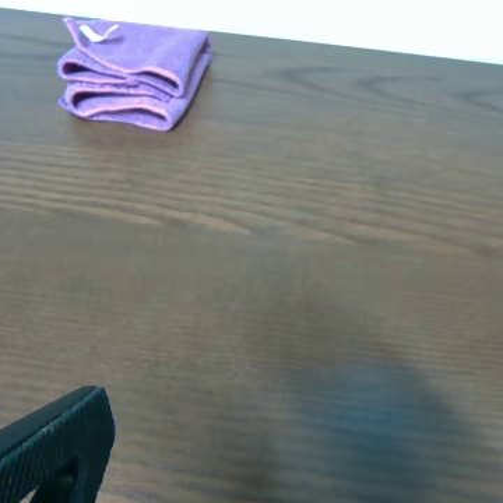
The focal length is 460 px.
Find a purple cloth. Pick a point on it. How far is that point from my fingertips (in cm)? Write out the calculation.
Where the fingertips would meet: pixel (312, 413), depth ≈ 9.5 cm
Purple cloth: pixel (134, 74), depth ≈ 37.9 cm
Forward = object depth − fingertip depth = 37.9 − 9.5 = 28.4 cm
Right of the fingertips ≈ -15.2 cm
Down from the fingertips ≈ -18.3 cm
Straight-line distance = √(forward² + right² + down²) = √(28.4² + (-15.2)² + (-18.3)²) = 37.0 cm
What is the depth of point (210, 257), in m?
0.299
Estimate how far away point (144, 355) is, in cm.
24.6
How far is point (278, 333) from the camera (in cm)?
26.4
